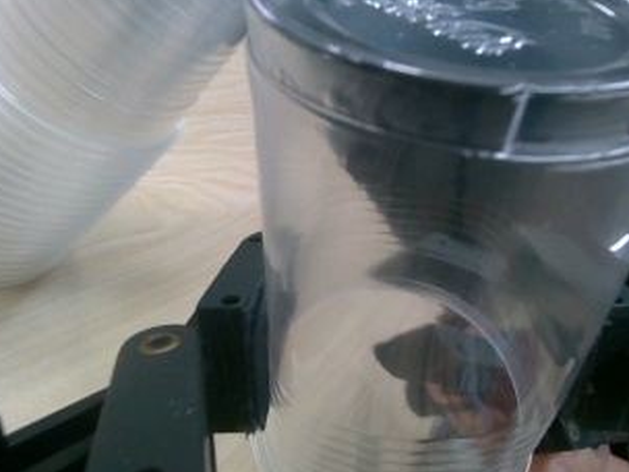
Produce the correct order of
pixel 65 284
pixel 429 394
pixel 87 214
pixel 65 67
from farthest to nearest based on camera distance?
pixel 65 284 > pixel 87 214 > pixel 65 67 > pixel 429 394

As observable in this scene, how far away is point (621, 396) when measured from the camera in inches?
2.94

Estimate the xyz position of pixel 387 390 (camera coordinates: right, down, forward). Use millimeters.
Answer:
(12, 24, 70)

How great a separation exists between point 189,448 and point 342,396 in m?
0.027

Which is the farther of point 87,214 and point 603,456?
point 87,214

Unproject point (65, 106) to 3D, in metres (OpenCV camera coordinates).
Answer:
(-0.071, -0.037, 0.135)

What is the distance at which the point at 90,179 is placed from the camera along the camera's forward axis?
0.515 ft

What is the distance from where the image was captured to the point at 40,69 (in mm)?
129

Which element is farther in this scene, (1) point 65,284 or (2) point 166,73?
(1) point 65,284

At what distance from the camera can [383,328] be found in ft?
0.214

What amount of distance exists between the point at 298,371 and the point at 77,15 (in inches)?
4.30

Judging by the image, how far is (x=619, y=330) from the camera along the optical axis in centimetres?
7.3

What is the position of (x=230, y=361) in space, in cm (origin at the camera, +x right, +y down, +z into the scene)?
(-1.4, 2.1, 7.7)

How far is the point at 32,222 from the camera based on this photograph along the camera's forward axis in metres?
0.165

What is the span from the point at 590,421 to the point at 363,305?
0.172 feet

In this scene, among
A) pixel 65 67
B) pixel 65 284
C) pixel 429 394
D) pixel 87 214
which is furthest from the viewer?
pixel 65 284

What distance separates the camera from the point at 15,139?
0.460ft

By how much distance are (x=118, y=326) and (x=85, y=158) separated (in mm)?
102

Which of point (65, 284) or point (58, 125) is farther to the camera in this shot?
point (65, 284)

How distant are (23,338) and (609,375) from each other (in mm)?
203

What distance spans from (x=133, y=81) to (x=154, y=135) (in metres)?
0.024

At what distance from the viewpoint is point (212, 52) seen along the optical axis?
14.0 centimetres

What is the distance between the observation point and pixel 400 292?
6.2cm
